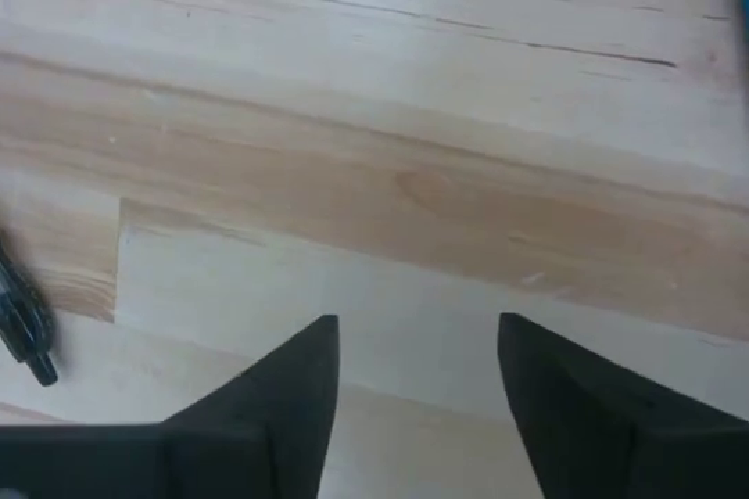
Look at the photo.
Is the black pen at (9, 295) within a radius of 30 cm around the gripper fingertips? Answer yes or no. yes
